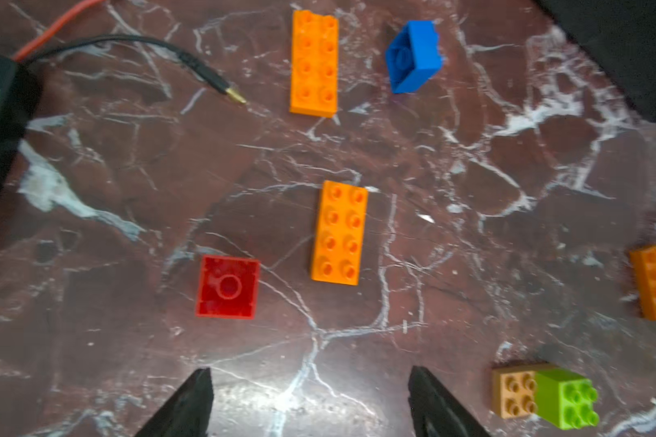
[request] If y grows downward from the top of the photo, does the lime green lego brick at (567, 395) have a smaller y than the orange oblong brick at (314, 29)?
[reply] no
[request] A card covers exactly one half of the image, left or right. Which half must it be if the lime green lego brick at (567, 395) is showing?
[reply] left
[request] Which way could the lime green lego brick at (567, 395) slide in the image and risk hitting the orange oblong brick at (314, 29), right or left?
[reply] left
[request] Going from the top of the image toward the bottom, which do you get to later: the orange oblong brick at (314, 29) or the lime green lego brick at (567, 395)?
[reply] the lime green lego brick
